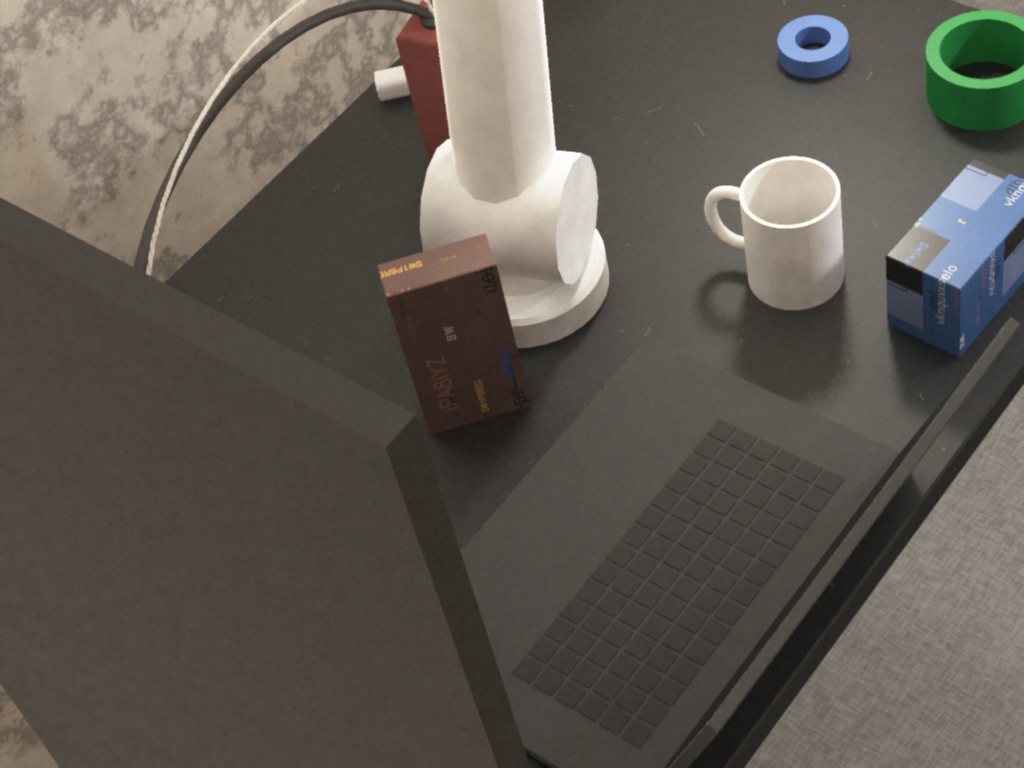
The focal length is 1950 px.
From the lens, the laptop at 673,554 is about 4.7 feet away.
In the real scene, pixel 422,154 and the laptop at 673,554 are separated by 1.7 feet, point to point.
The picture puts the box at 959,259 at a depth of 4.8 feet.
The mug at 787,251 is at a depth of 5.0 feet.
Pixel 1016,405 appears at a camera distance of 8.5 feet.
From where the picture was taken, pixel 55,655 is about 5.0 feet away.
